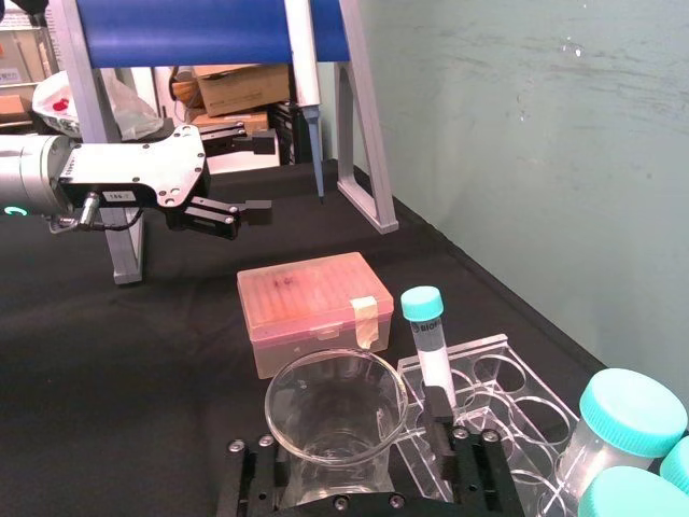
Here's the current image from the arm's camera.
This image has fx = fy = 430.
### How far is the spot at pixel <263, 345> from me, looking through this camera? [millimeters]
approximately 322 mm

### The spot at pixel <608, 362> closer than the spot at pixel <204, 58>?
no

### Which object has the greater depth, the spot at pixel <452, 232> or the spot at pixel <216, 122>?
the spot at pixel <216, 122>

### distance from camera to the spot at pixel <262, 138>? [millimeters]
approximately 344 mm

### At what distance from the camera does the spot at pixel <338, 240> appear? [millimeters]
approximately 535 mm

